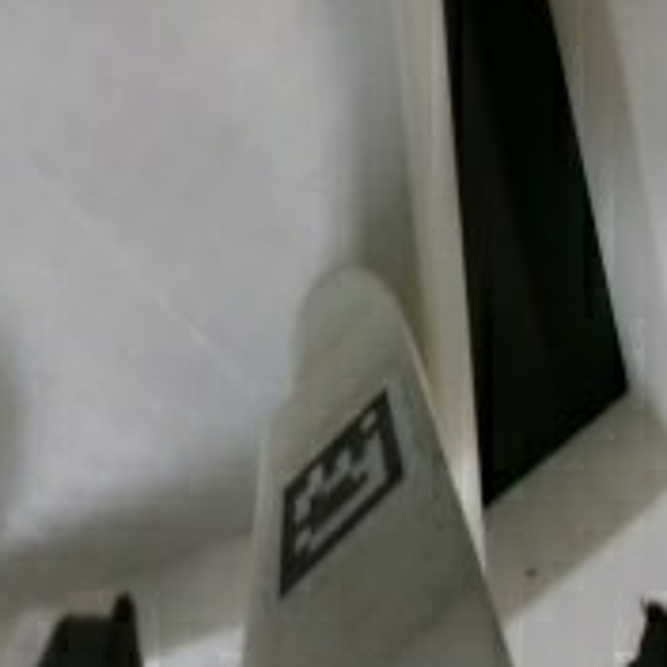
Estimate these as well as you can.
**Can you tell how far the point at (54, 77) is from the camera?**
143mm

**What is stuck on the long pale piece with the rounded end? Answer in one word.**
tag

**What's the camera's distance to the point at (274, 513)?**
100mm

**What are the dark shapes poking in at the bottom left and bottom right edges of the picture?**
the gripper's fingertips

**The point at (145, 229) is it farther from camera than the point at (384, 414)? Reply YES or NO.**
YES

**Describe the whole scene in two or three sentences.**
A long pale piece with a rounded end reaches up from the bottom centre, with a black-and-white square-patterned tag on it. To its left is a broad, flat pale surface, and to its right are a thin whitish strip and a long black area. The picture is blurry, and dark gripper tips show at the bottom corners.

